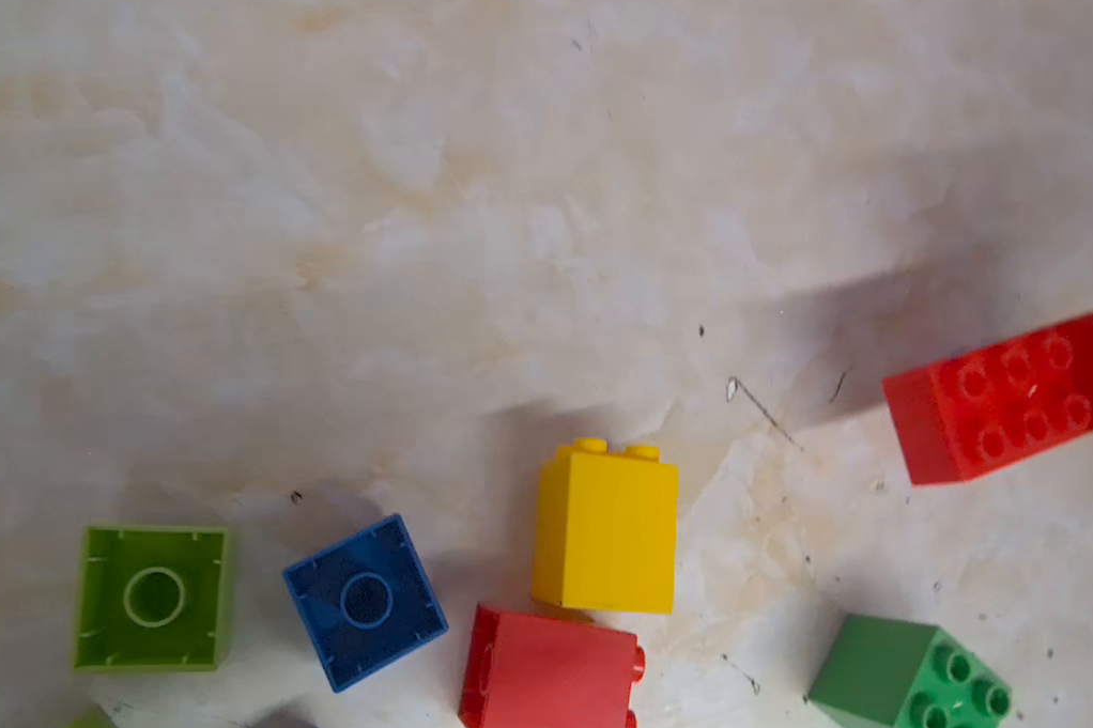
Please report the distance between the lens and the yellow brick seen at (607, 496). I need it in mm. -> 193mm
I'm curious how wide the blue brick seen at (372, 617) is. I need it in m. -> 0.032m
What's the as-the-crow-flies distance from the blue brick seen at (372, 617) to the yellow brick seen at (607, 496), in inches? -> 2.7in
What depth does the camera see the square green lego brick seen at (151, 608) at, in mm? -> 171mm
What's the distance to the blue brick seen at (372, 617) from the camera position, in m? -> 0.185m
